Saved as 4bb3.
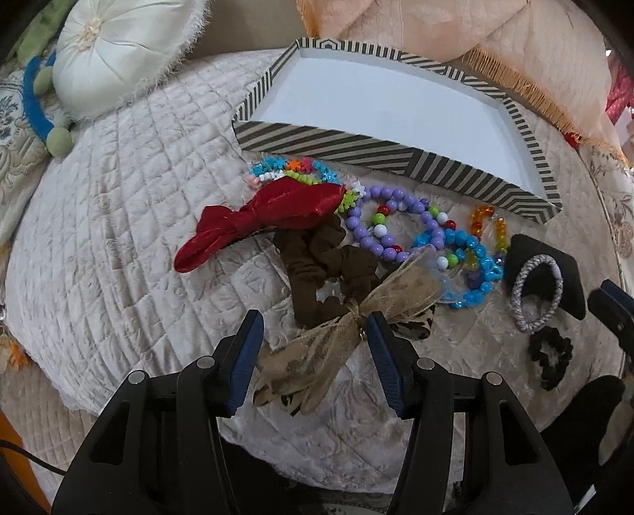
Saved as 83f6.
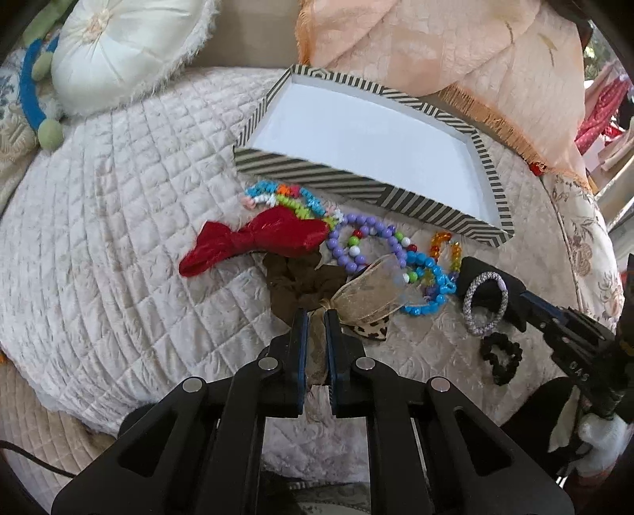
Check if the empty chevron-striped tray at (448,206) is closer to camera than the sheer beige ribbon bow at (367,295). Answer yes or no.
no
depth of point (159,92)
approx. 283 mm
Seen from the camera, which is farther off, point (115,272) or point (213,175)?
point (213,175)
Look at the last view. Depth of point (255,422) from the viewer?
approx. 51 mm
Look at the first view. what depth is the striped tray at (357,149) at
approx. 173 mm
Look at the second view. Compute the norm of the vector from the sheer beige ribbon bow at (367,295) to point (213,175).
approx. 190 mm
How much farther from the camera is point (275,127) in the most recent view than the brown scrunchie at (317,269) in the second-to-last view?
121 mm
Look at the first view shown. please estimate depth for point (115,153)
approx. 216 mm
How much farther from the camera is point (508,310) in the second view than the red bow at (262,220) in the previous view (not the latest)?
51 mm
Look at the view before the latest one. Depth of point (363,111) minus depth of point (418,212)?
approx. 54 mm
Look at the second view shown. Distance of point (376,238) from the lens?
approx. 223 mm
